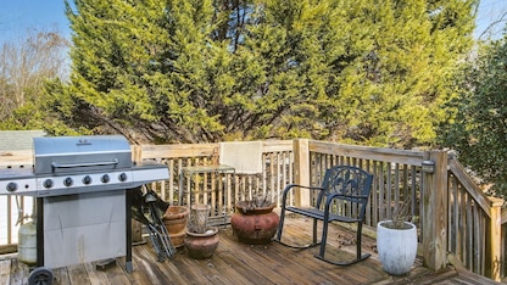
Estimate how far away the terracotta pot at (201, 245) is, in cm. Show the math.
Edges: (184, 243), (219, 243)
Real span: about 30.6 cm
Span in pixels = 219 - 184 = 35 px
Focal length: about 390 px
Depth = focal length * real span / span in pixels = 390 * 30.6 / 35 = 341.0 cm
